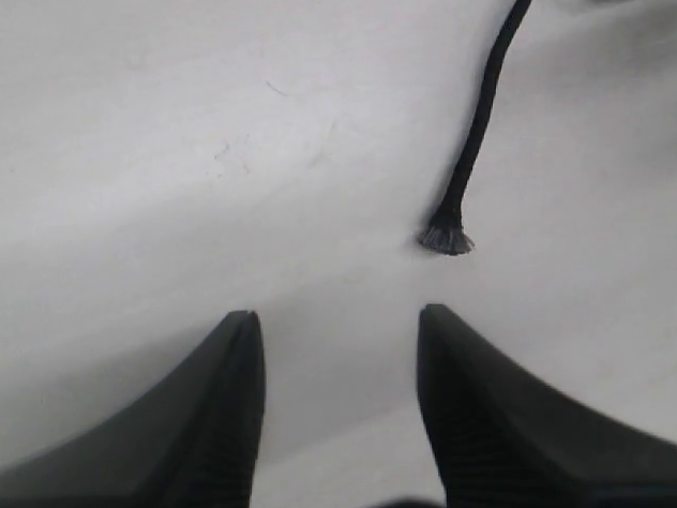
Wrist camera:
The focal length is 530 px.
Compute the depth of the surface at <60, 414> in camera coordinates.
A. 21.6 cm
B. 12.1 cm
A
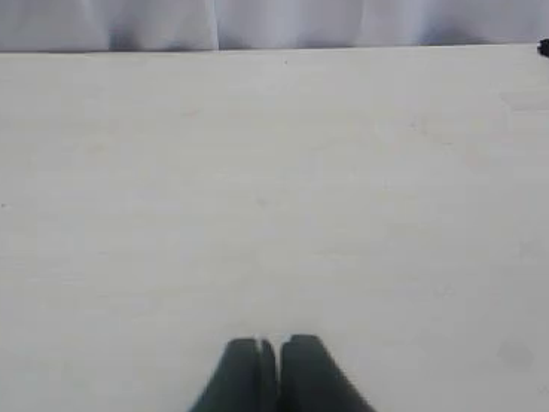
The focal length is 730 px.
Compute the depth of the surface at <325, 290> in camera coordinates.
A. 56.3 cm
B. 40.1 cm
B
